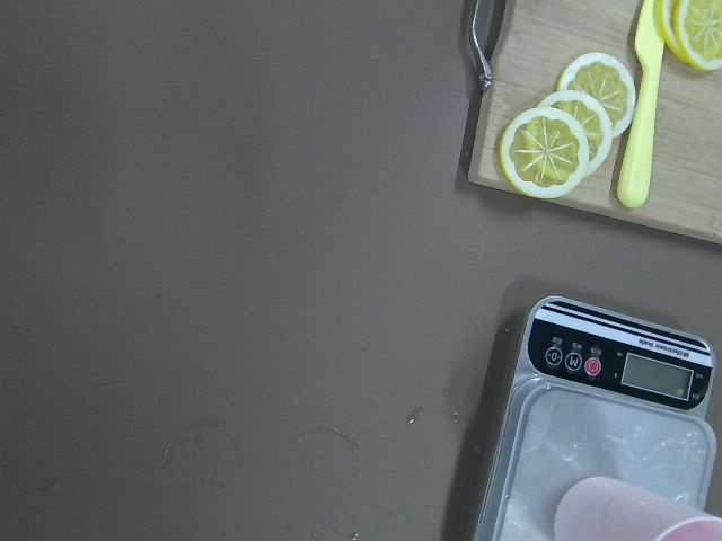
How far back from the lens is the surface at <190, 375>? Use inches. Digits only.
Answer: 12.4
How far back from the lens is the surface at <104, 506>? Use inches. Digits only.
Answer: 12.0
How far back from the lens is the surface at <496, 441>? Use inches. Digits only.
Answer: 13.1
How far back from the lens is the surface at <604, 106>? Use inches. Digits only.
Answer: 13.6
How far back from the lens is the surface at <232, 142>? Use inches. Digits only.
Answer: 12.6
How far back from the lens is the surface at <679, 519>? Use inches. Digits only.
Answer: 9.7
